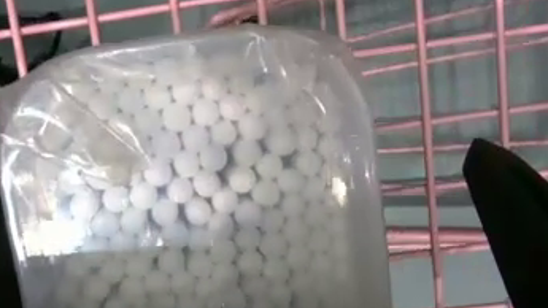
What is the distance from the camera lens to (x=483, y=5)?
0.77 m

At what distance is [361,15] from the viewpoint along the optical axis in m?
0.78

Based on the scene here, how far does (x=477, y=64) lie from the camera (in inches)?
30.16

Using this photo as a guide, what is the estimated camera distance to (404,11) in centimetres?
77.3
